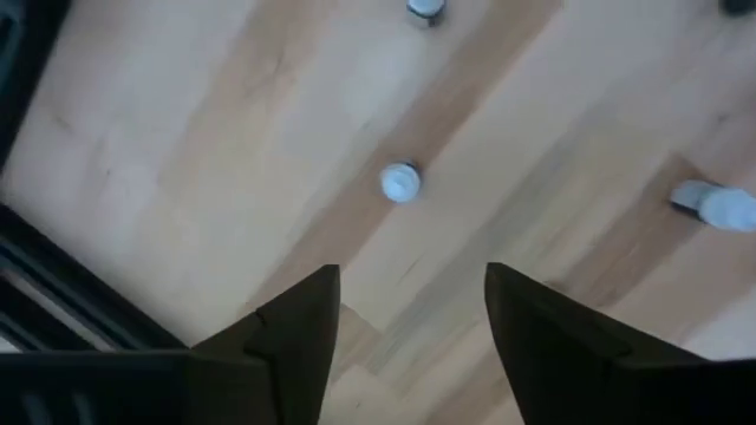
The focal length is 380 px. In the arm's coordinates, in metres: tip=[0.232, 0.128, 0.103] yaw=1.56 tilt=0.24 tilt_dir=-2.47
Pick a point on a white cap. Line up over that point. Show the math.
White cap: at (399, 176)
Where the gripper would land: (428, 219)
Offset right in the image ≈ -0.014 m
Offset up in the image ≈ 0.025 m
Image right, in the arm's axes = (cos(yaw), sin(yaw)) = (cos(1.56), sin(1.56)) = (0.011, 1.000)
Image up, in the arm's axes = (-sin(yaw), cos(yaw)) = (-1.000, 0.011)
Move = offset right × image right + offset up × image up = -0.014 × (0.011, 1.000) + 0.025 × (-1.000, 0.011) = (-0.025, -0.014) m
Goal = tip + move = (0.232, 0.128) + (-0.025, -0.014) = (0.207, 0.114) m
Length of the move = √((-0.025)² + (-0.014)²) = 0.029 m
Lined up already (within 0.02 m)? 0.029 ≥ 0.02, so no
